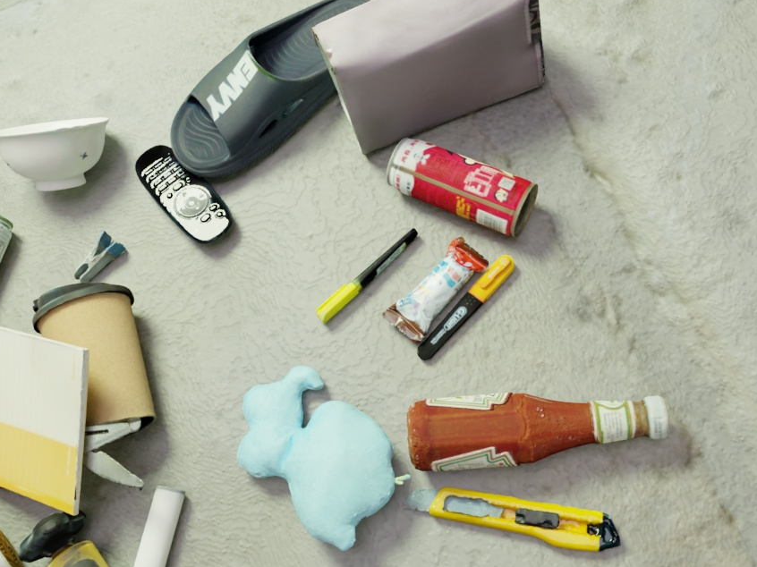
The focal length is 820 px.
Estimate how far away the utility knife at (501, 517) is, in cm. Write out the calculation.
Edge pixels: (407, 500), (619, 536)
Physical size parallel to the image plane ≈ 17.5 cm
Size in the image = √((619 − 407)² + (536 − 500)²) = 215 px
Depth = focal length × physical size / size in the image = 820 × 17.5 / 215 = 66.7 cm
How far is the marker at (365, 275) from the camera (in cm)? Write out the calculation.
Edge pixels: (318, 318), (415, 230)
Physical size parallel to the image plane ≈ 12.2 cm
Size in the image = √((415 − 318)² + (318 − 230)²) = 131 px
Depth = focal length × physical size / size in the image = 820 × 12.2 / 131 = 76.4 cm
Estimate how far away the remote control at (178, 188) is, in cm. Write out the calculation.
Edge pixels: (142, 153), (224, 235)
Physical size parallel to the image plane ≈ 11.7 cm
Size in the image = √((224 − 142)² + (235 − 153)²) = 116 px
Depth = focal length × physical size / size in the image = 820 × 11.7 / 116 = 82.7 cm
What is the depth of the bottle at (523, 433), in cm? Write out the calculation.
Edge pixels: (407, 436), (668, 416)
Physical size parallel to the image plane ≈ 21.3 cm
Size in the image = √((668 − 407)² + (436 − 416)²) = 262 px
Depth = focal length × physical size / size in the image = 820 × 21.3 / 262 = 66.7 cm
